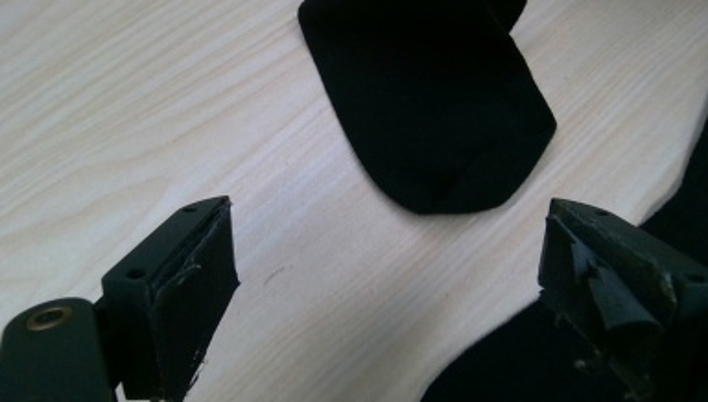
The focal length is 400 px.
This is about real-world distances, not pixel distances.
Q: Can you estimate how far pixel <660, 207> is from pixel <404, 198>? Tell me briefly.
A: approx 4 in
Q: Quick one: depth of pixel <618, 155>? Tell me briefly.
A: I'd say 7 in.
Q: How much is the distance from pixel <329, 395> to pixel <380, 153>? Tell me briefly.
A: I'd say 4 in.
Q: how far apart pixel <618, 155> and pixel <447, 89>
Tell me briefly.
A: 3 in or so.
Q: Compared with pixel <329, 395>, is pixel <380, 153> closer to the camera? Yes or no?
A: no
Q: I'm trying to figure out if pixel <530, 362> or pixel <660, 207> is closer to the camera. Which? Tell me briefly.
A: pixel <530, 362>
